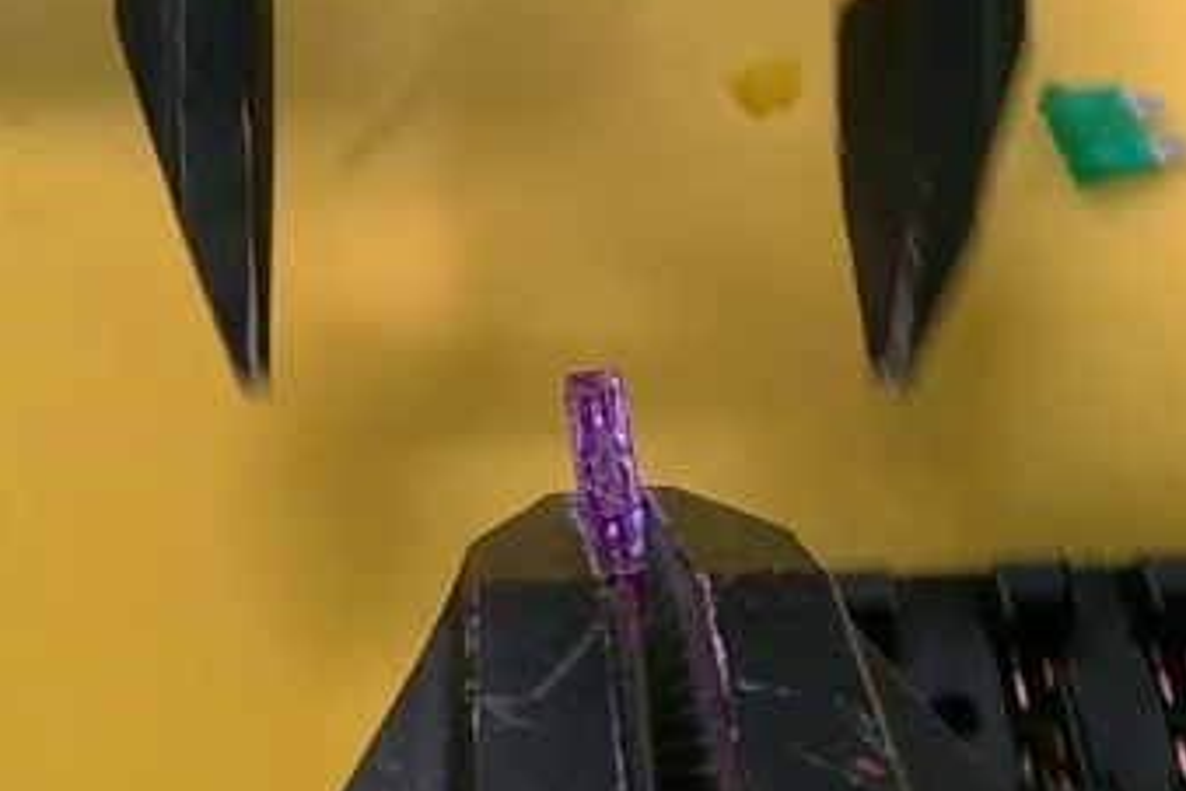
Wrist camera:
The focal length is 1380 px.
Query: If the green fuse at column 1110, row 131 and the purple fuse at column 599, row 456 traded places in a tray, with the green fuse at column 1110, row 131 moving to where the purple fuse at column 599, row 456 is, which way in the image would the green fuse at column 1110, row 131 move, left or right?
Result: left
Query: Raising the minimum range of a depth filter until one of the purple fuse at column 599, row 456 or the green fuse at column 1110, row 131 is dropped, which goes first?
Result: the purple fuse
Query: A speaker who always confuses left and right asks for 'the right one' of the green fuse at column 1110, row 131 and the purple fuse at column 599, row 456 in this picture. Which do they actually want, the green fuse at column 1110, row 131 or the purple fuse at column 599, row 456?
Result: the purple fuse
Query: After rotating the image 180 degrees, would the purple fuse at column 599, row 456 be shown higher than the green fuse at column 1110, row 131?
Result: yes
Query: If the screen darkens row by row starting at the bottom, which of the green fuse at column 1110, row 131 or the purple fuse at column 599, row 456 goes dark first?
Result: the purple fuse
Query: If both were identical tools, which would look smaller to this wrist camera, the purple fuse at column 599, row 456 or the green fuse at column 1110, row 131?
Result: the green fuse
